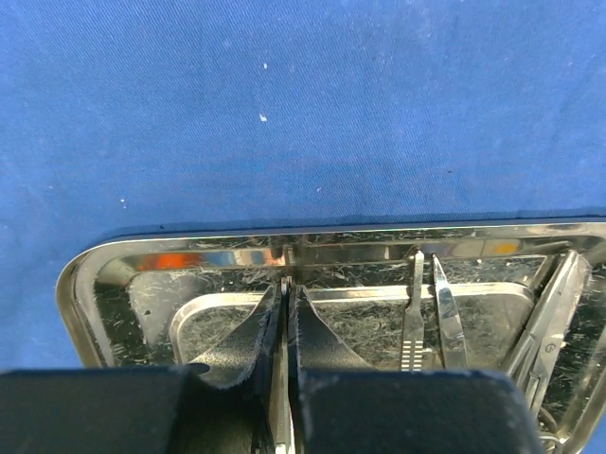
[request] Compute the depth of the spot at pixel (72, 61) in camera coordinates.
[reply] I'd estimate 111 mm.
[request] For the log: distance between the spot at pixel (274, 297) and the spot at pixel (386, 296)?
[reply] Straight line: 55 mm.
[request] For this image, determine the depth of the spot at pixel (386, 296).
[reply] Somewhere near 158 mm.
[request] How far back from the lens is the spot at pixel (579, 323)?
[reply] 166 mm, roughly.
[request] From this vantage point, how far off is the spot at pixel (274, 297)?
[reply] Roughly 126 mm.
[request] Would you say the spot at pixel (50, 245) sits under 80 mm away from the camera? Return a boolean.
[reply] false
[request] What's the distance from my viewpoint to the spot at pixel (519, 252)?
[reply] 149 mm.
[request] distance camera the spot at pixel (101, 102)
[reply] Roughly 117 mm.
